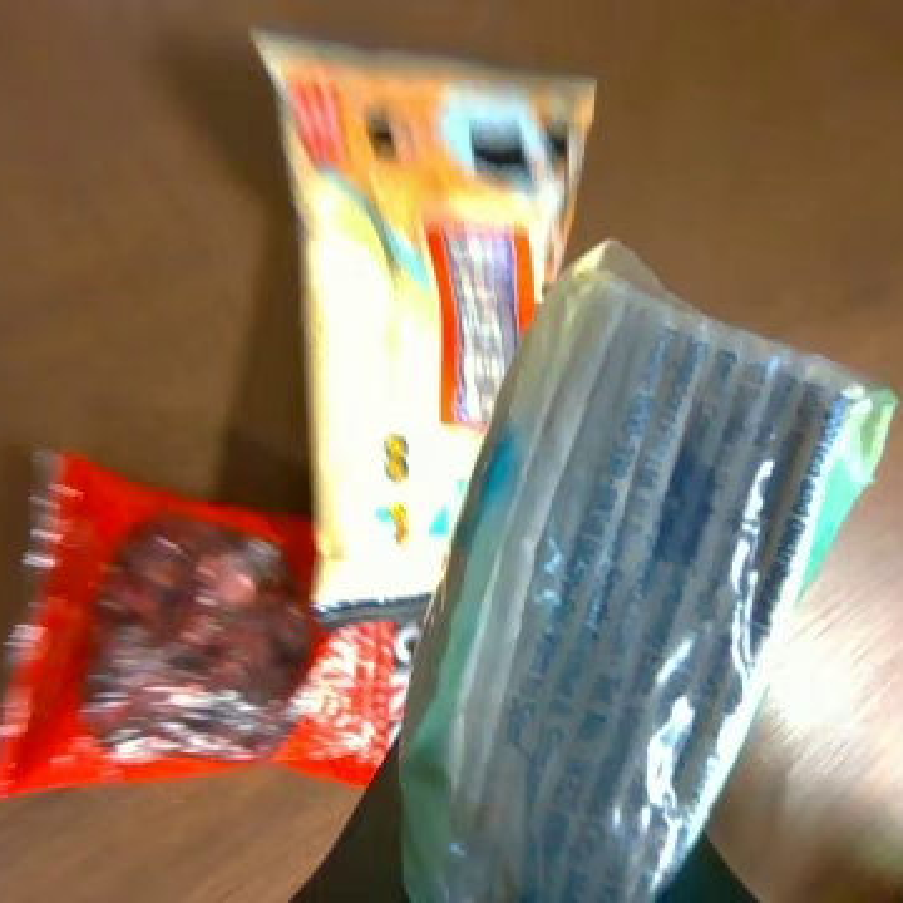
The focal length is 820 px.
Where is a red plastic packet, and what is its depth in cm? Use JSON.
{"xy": [186, 675], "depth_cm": 27.5}
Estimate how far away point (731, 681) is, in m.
0.062
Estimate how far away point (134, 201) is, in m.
0.308
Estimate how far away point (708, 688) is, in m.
0.062
